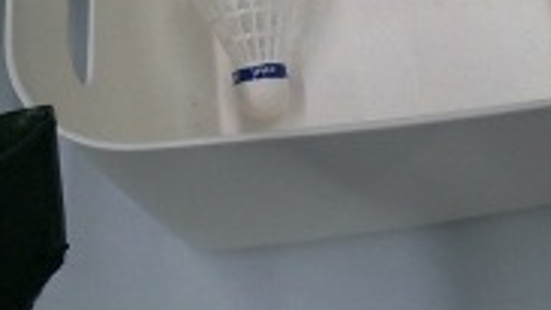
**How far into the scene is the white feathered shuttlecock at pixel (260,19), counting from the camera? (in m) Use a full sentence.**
Looking through the camera, the white feathered shuttlecock at pixel (260,19) is about 0.291 m away.

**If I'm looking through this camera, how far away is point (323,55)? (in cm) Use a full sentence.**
Relative to the camera, point (323,55) sits at a depth of 32.3 cm.

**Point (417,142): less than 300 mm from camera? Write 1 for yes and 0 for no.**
1

